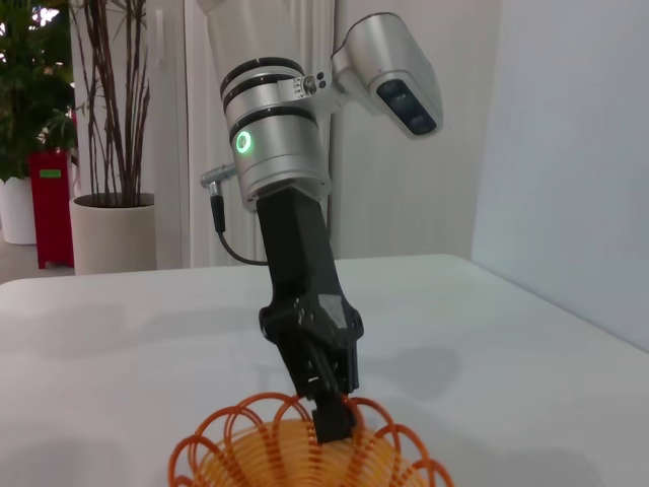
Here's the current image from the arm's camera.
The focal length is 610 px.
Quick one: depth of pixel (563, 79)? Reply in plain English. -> Relative to the camera, pixel (563, 79) sits at a depth of 68.2 centimeters.
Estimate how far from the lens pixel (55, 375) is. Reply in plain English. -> Seen from the camera, pixel (55, 375) lies at a depth of 48.9 centimeters.
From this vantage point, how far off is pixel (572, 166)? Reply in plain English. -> As far as I can tell, pixel (572, 166) is 67.3 centimeters from the camera.
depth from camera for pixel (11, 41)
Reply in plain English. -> The distance between the lens and pixel (11, 41) is 245.1 centimeters.
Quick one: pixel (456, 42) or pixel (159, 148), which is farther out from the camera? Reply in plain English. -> Ranking pixel (159, 148) and pixel (456, 42) by depth, the farther comes out as pixel (159, 148).
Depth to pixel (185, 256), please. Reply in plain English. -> Pixel (185, 256) is at a depth of 183.4 centimeters.
